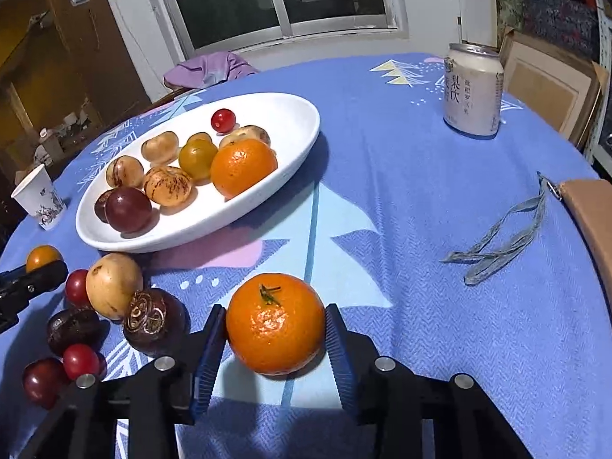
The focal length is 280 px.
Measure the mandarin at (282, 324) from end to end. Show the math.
True size ~ 4.0 cm
Opposite edges: (226, 324), (324, 324)
Size in pixels = 324 - 226 = 98 px
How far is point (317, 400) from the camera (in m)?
0.108
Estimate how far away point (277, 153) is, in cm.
24.1
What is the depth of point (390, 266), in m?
0.144
